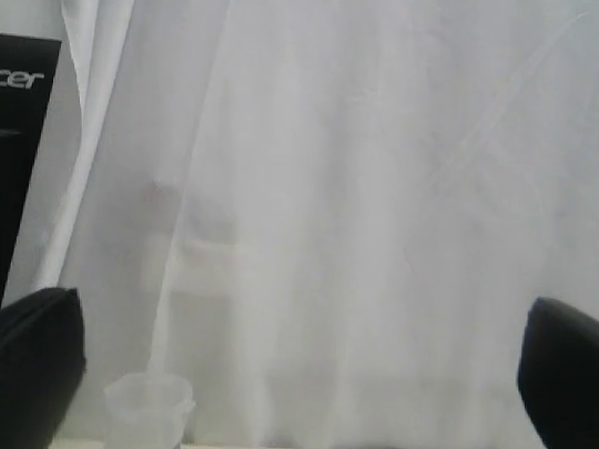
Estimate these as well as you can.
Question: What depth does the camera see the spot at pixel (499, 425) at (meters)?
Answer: 0.822

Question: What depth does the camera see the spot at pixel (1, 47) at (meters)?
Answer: 0.807

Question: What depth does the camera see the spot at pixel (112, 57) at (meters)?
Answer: 0.608

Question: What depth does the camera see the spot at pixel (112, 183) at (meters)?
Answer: 0.669

